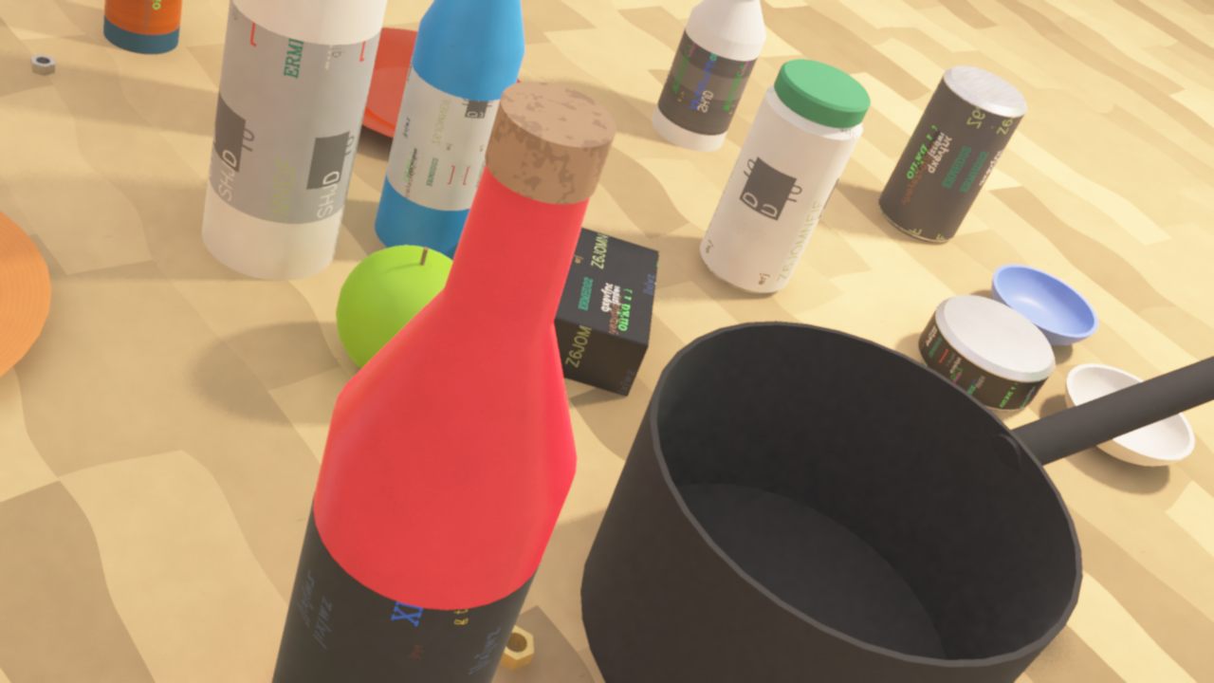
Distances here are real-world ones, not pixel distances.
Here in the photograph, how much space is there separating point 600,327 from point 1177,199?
2.434ft

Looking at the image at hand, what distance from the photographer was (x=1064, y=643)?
2.185ft

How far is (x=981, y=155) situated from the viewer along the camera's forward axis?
0.911m

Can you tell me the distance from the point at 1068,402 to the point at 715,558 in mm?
429

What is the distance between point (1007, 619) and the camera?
58.0cm

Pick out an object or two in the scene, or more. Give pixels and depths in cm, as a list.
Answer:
- nut (524,644): 55.4 cm
- jar (784,175): 77.2 cm

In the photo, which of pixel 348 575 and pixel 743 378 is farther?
pixel 743 378

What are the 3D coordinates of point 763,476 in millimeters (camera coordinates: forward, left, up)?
(675, -85, -73)

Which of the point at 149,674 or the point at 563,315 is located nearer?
the point at 149,674

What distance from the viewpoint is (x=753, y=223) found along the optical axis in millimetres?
797

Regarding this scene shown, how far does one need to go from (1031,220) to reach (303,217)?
642 millimetres

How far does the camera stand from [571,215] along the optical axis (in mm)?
317

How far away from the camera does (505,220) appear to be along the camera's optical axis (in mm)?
315

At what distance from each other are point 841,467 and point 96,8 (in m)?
0.598

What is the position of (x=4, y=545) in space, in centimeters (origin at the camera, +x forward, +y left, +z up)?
(51.9, 25.2, -8.5)

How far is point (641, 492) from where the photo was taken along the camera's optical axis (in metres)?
0.520

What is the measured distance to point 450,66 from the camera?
67.2 centimetres

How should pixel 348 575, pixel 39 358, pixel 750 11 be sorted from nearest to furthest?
1. pixel 348 575
2. pixel 39 358
3. pixel 750 11
